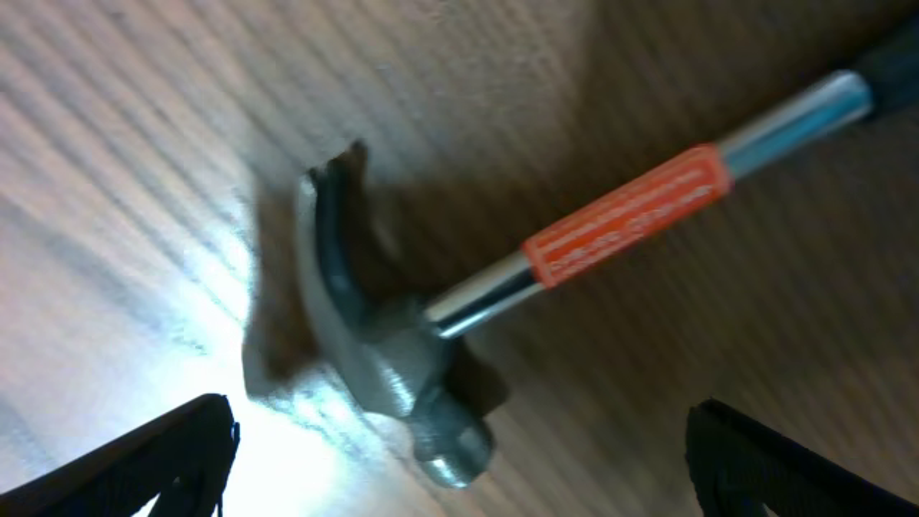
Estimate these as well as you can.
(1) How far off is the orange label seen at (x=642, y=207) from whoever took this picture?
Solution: 8 cm
